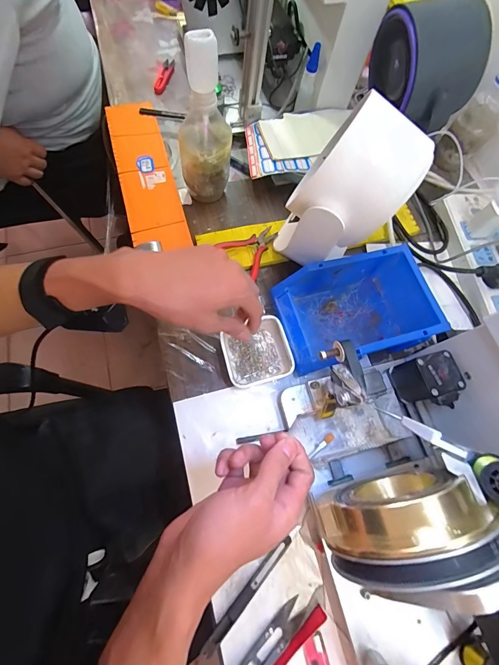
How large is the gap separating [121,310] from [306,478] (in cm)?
23.9

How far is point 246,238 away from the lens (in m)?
0.479

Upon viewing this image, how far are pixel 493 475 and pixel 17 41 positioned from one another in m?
0.764

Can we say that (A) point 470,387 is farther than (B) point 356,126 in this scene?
Yes

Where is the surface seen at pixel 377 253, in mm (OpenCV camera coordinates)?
(165, -103, 417)

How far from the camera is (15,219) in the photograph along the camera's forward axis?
30.48 inches

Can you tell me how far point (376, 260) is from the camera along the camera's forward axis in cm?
42.4

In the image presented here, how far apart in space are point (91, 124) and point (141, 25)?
0.951 feet

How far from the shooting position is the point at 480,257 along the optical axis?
49.5cm

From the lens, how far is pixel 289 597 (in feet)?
1.181

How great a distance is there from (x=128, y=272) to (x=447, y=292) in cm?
47.1

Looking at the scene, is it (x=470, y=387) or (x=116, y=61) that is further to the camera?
(x=116, y=61)

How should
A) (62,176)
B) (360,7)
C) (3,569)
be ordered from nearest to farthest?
(3,569)
(360,7)
(62,176)

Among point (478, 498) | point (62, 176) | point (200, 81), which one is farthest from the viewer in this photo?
point (62, 176)

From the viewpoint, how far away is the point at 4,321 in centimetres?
32.0

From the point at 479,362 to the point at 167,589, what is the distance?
344 millimetres

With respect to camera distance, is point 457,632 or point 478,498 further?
point 457,632

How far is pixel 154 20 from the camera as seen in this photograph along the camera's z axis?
704mm

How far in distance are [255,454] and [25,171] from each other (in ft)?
2.185

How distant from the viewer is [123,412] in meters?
0.493

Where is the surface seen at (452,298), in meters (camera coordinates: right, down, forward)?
(0.307, -0.055, 0.501)

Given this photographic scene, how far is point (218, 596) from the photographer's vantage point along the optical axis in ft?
1.166

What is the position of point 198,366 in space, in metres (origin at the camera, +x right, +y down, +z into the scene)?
(-0.067, 0.043, 0.427)
